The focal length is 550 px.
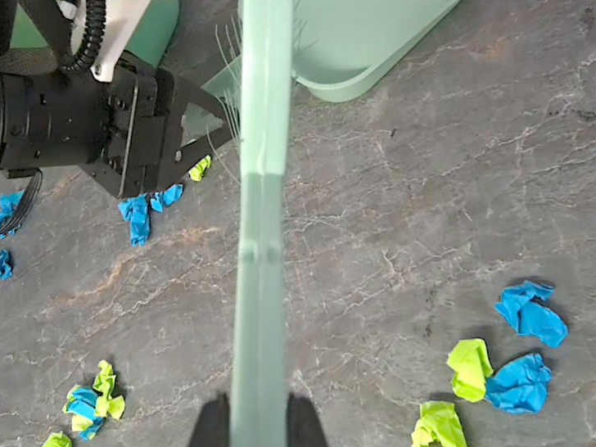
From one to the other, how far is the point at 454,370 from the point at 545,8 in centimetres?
20.5

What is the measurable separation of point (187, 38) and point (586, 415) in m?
0.37

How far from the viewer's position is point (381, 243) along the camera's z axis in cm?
35.2

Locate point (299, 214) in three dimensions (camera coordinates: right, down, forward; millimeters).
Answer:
(0, -8, 381)

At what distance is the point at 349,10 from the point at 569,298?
8.81 inches

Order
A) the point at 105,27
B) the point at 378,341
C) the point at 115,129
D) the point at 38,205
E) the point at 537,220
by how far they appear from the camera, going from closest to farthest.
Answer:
the point at 105,27 → the point at 115,129 → the point at 537,220 → the point at 378,341 → the point at 38,205

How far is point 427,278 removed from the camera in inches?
13.24

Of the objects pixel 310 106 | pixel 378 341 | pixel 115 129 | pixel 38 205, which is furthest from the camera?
pixel 38 205

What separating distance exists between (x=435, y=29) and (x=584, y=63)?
0.296 feet

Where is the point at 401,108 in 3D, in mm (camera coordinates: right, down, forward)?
(67, -73, 362)

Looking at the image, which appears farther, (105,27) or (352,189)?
(352,189)

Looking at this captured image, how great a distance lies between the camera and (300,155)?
0.39m

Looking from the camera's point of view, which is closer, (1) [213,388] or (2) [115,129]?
(2) [115,129]

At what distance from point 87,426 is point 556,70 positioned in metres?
0.38

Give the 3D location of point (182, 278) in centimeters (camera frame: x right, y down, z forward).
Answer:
(-8.6, 3.5, 41.3)

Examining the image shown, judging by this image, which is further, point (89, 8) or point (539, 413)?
point (539, 413)

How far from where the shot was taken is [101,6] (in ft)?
0.79

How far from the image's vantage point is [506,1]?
1.129 ft

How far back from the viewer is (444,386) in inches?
12.75

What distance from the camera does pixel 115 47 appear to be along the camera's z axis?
0.28 metres

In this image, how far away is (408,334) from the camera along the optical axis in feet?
1.10

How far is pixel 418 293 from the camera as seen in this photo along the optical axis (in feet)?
1.11

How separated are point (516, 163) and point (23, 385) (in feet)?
1.34
